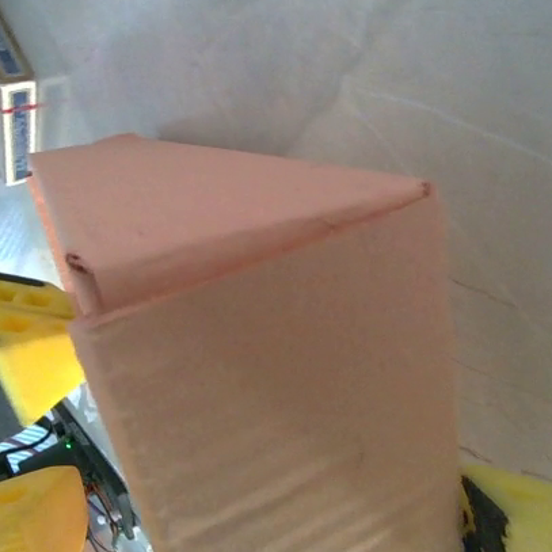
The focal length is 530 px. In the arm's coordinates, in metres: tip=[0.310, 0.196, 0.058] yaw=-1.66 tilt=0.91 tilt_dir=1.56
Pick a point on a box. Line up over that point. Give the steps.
Box: at (274, 375)
Spot straight below the gripper: (435, 380)
Error right in the picture ~ 0.012 m, ignoring height (the point only appears left of the landing spot because of the viewpoint)
Error up in the picture ~ 0.037 m
Picture right, in the arm's axes = (cos(yaw), sin(yaw)) = (cos(-1.66), sin(-1.66)) = (-0.089, -0.996)
Picture up, in the arm's axes = (-sin(yaw), cos(yaw)) = (0.996, -0.089)
Move = error right * picture right + error up * picture up = 0.012 * (-0.089, -0.996) + 0.037 * (0.996, -0.089) = (0.036, -0.015) m
New position = tip + move = (0.310, 0.196) + (0.036, -0.015) = (0.346, 0.181) m
Distance to move = sqrt(0.036**2 + (-0.015)**2) = 0.039 m
Lined up already (within 0.02 m)? 0.039 >= 0.02, so no
